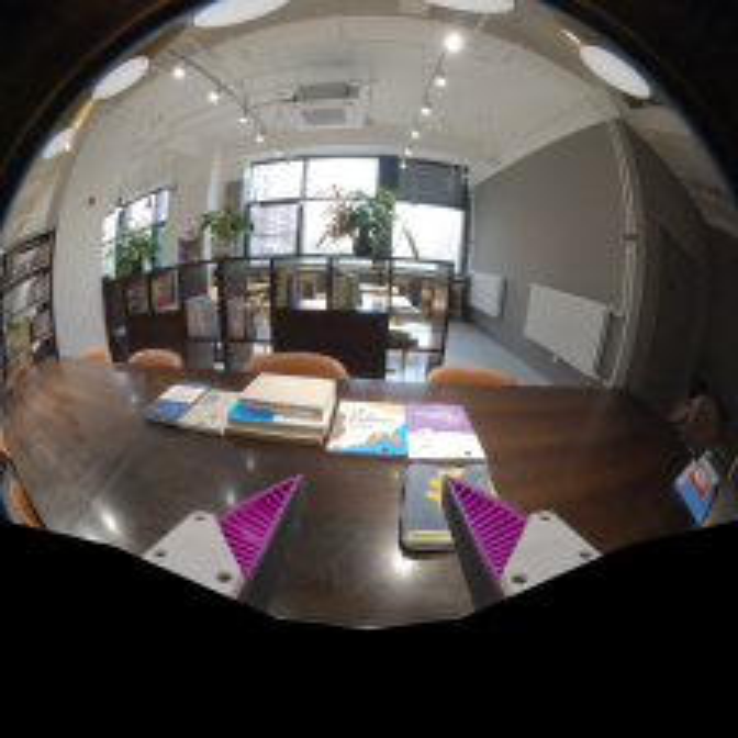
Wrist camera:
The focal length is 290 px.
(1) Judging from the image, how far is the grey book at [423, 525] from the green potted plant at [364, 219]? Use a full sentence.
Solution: The estimated distance from the green potted plant at [364, 219] to the grey book at [423, 525] is 1.682 m.
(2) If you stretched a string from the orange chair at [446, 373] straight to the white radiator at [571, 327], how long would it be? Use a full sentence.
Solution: A straight line from the orange chair at [446, 373] to the white radiator at [571, 327] would be 2.227 m long.
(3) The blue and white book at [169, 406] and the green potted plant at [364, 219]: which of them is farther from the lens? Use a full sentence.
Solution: When the blue and white book at [169, 406] and the green potted plant at [364, 219] are compared by camera distance, the farther is the green potted plant.
